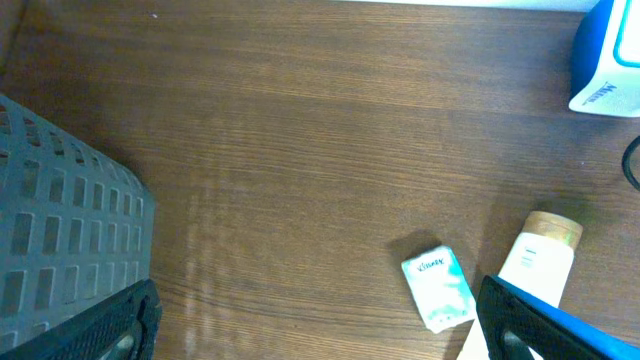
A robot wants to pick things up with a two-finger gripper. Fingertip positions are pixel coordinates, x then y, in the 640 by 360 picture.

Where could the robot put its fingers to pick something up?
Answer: [[402, 299], [467, 274]]

